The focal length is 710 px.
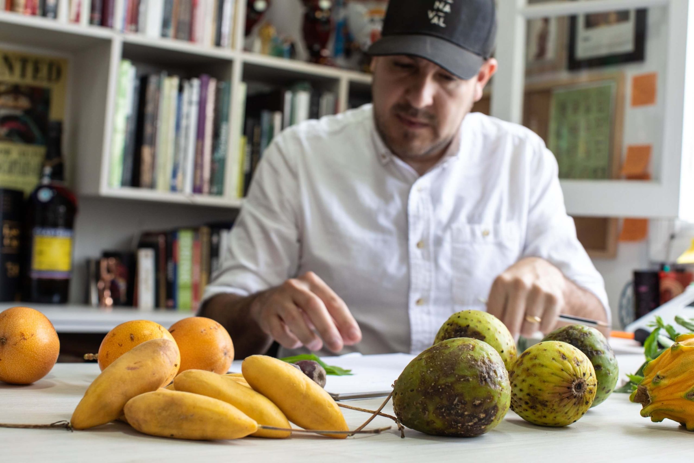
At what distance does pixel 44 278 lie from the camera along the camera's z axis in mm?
2072

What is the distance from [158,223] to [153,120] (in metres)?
0.42

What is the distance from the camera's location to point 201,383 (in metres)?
0.52

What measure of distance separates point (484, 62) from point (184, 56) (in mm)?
1040

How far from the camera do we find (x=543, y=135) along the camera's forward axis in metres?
2.21

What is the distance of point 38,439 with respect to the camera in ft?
1.56

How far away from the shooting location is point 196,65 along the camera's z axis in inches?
93.0

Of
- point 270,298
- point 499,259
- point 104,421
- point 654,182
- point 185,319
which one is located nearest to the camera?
point 104,421

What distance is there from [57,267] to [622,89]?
5.74 ft

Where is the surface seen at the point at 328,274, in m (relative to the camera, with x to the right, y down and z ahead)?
(-0.04, 0.10, 1.63)

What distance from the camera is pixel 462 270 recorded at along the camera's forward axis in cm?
166

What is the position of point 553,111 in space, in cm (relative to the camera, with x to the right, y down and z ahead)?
(64, -37, 221)

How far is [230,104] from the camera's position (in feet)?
7.38

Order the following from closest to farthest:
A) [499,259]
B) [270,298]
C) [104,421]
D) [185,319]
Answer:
[104,421] → [185,319] → [270,298] → [499,259]

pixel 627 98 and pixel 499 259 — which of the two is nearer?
pixel 499 259

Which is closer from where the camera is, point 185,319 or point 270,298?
point 185,319

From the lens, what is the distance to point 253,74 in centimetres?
246

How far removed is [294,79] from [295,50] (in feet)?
0.43

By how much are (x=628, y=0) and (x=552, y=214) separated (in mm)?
738

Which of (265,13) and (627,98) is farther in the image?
(265,13)

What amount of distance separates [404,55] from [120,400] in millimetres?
1059

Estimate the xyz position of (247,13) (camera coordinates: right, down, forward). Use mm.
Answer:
(-334, -732, 2381)

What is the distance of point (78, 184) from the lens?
87.7 inches
